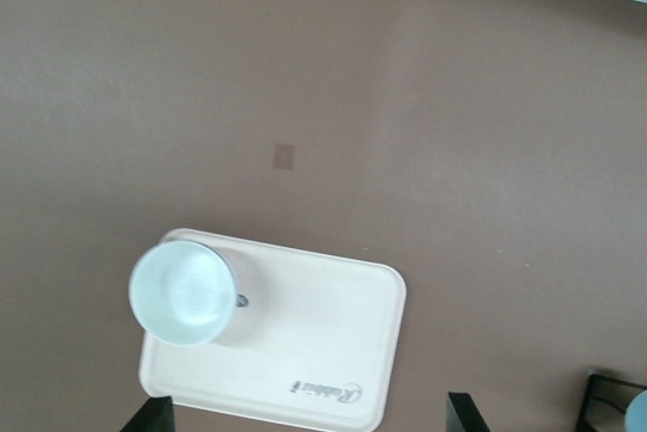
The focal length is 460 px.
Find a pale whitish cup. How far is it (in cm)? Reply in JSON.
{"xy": [185, 291], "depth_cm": 55.1}
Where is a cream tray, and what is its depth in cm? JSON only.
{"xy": [315, 355], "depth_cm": 57.0}
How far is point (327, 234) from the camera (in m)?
0.560
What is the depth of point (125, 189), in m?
0.560
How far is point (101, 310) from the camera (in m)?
0.571
